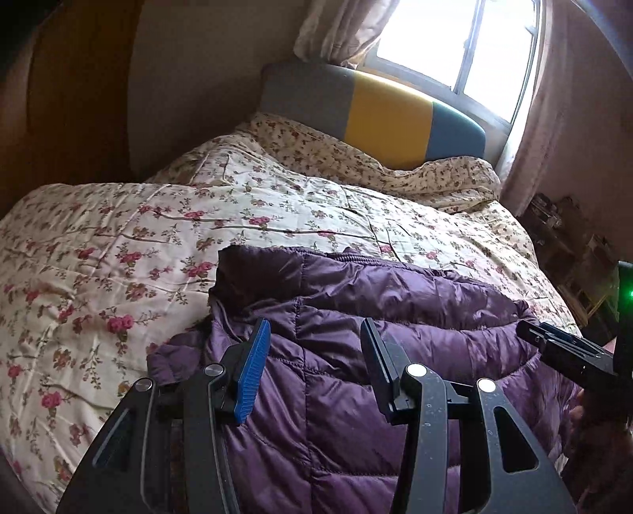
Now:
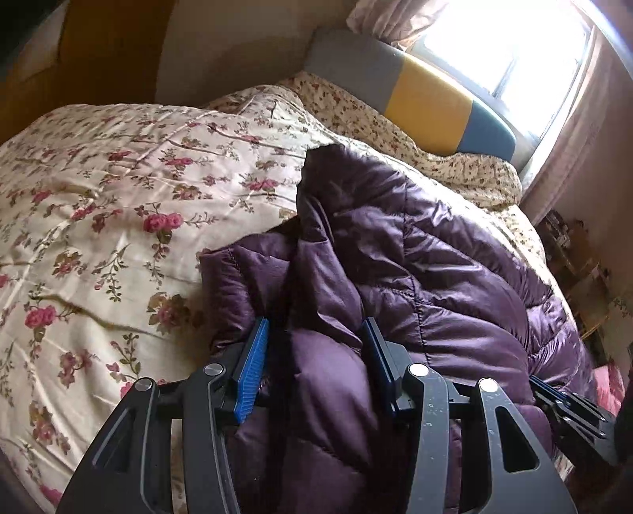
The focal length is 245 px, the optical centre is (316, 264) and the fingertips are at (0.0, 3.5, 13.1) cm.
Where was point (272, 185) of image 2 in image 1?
[207, 268]
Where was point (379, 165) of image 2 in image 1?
[274, 256]
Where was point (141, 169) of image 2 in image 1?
[103, 268]
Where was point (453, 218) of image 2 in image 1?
[359, 281]
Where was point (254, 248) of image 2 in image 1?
[179, 344]
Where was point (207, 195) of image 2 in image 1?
[152, 292]
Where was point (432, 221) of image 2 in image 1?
[329, 294]
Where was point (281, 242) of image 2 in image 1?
[195, 339]
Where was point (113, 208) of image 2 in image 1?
[85, 312]
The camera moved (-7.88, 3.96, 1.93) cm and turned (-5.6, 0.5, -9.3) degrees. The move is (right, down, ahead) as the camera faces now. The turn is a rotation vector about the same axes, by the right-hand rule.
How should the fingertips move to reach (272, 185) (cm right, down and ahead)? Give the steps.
Same point in image 1: (207, 268)
Lens distortion: too large to triangulate
Depth by eye ≈ 23.7 cm
Right of the camera ≈ -4.4 cm
Down from the camera ≈ -8.0 cm
Offset = (right, down, depth) - fingertips = (-4.4, -8.0, 23.7) - (0.0, 3.5, 13.1) = (-4.4, -11.5, 10.6) cm
Between the fingers? no
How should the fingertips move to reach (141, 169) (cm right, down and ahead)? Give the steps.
Same point in image 1: (103, 268)
Lens distortion: too large to triangulate
Depth by eye ≈ 18.7 cm
Right of the camera ≈ -17.7 cm
Down from the camera ≈ -9.7 cm
Offset = (right, down, depth) - fingertips = (-17.7, -9.7, 18.7) - (0.0, 3.5, 13.1) = (-17.7, -13.2, 5.6) cm
Between the fingers? no
